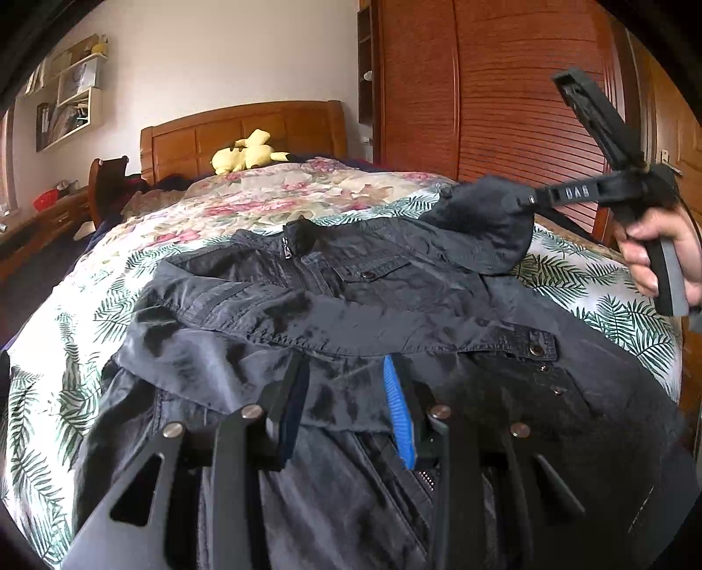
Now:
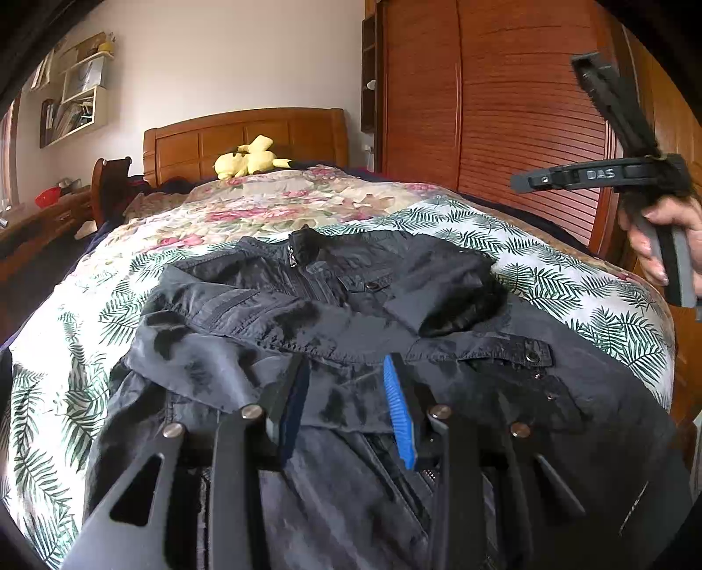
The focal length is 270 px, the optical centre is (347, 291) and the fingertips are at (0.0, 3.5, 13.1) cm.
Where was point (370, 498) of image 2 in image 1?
[359, 502]
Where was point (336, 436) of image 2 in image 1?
[325, 435]
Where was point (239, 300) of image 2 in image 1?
[230, 293]
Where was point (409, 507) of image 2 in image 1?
[401, 514]
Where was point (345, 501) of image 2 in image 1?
[333, 504]
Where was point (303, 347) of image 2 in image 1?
[294, 340]
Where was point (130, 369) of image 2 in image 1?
[120, 367]
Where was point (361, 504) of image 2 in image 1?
[349, 508]
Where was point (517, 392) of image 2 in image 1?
[522, 387]
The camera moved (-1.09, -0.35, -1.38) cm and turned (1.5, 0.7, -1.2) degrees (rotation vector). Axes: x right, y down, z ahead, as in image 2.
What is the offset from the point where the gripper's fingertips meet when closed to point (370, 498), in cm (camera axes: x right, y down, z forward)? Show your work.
Same point in image 1: (359, 502)
Lens distortion: too large to triangulate
Estimated depth ≈ 12.4 cm
Right of the camera ≈ 1.3 cm
Down from the camera ≈ 12.2 cm
Offset = (right, down, depth) - fingertips = (1.3, 12.2, 12.4) - (0.0, 3.5, 13.1) = (1.3, 8.7, -0.7) cm
Would the fingertips close on that exact spot? no
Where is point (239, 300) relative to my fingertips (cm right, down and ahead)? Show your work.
Same point in image 1: (230, 293)
Lens distortion: too large to triangulate
Estimated depth ≈ 32.1 cm
Right of the camera ≈ -13.7 cm
Down from the camera ≈ 1.1 cm
Offset = (right, down, depth) - fingertips = (-13.7, 1.1, 32.1) - (0.0, 3.5, 13.1) = (-13.7, -2.4, 19.0) cm
Would the fingertips close on that exact spot? no
